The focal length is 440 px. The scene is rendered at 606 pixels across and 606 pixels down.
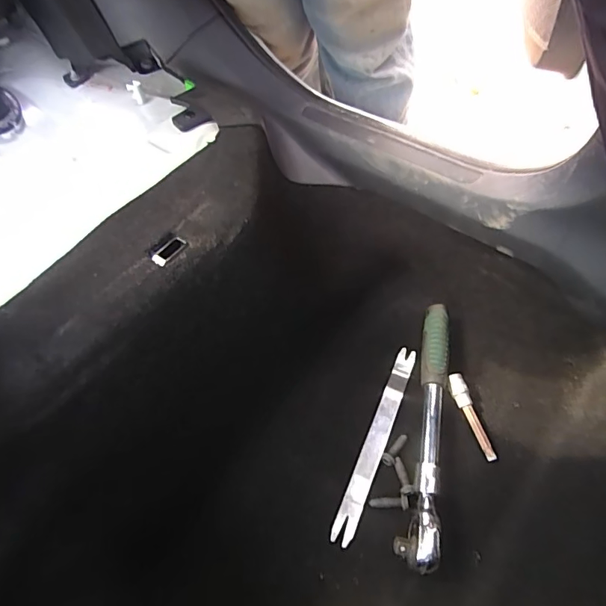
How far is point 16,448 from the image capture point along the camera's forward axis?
31.6cm

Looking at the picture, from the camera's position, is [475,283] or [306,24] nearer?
[475,283]

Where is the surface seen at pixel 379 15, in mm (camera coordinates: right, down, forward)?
(108, -410, 624)

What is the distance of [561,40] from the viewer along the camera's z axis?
0.519 m

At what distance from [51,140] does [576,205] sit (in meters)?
0.697

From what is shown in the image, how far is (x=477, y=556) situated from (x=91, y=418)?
0.390 meters

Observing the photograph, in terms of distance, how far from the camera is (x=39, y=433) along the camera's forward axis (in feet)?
1.073

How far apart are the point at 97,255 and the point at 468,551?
1.516 feet

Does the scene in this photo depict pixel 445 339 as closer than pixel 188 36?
Yes

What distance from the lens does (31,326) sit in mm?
356

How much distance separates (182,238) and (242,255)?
58mm

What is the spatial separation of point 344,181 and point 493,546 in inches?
18.16

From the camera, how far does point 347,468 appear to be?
528 millimetres

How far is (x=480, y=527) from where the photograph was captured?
18.27 inches

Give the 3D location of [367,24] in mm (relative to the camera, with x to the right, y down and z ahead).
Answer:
(93, -405, 637)

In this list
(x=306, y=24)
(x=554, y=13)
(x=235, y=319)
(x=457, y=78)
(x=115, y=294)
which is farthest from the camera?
(x=457, y=78)

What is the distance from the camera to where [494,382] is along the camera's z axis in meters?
0.554

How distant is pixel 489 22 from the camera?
123.8cm

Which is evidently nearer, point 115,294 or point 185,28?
point 115,294

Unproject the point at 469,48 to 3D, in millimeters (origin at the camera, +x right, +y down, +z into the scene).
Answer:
(482, -740, 1282)

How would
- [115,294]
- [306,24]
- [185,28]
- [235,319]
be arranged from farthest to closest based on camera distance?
[306,24] → [185,28] → [235,319] → [115,294]

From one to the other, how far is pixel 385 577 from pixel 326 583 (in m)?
0.059

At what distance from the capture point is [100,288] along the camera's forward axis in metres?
0.375
